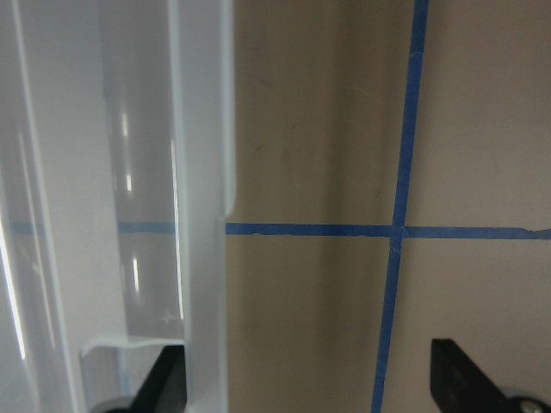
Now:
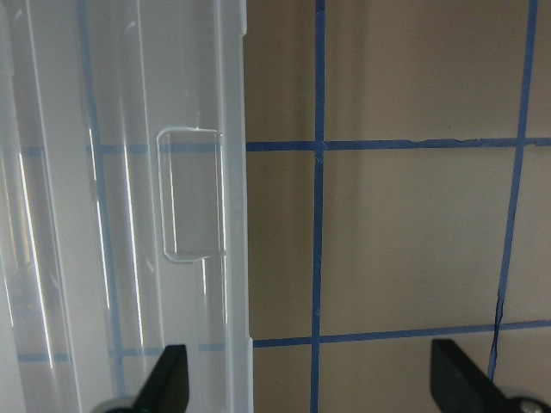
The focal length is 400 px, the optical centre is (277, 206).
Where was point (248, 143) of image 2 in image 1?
[302, 225]
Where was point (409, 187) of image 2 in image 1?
[515, 288]
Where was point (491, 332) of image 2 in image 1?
out of view
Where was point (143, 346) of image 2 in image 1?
out of view
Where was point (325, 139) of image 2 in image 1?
[407, 224]
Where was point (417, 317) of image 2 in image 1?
out of view
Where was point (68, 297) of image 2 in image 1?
[73, 391]
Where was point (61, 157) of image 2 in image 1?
[63, 234]
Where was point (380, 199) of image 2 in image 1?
[473, 301]
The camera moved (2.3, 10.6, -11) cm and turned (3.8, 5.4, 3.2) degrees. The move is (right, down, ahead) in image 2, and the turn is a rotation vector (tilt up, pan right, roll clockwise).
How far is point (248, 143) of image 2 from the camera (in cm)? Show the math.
Same point in image 1: (302, 225)
Lens distortion: small
Corrected for the turn = (302, 225) rotated by (-3.8, -5.4, -3.2) degrees = (266, 251)
Parallax in y = 251 - 143 = 108 px
Pixels from centre = 251 - 206 = 45 px
Depth = (focal length × move down - pixels from centre × move ahead) / parallax = (400 × 10.6 - 45 × (-11)) / 108 = (4240 - (-495)) / 108 = 4735 / 108 = 43.8 cm
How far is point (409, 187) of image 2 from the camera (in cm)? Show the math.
Same point in image 1: (515, 288)
Lens distortion: small
Corrected for the turn = (515, 288) rotated by (-3.8, -5.4, -3.2) degrees = (474, 299)
Parallax in y = 299 - 187 = 112 px
Pixels from centre = 299 - 206 = 93 px
Depth = (focal length × move down - pixels from centre × move ahead) / parallax = (400 × 10.6 - 93 × (-11)) / 112 = (4240 - (-1023)) / 112 = 5263 / 112 = 47.0 cm
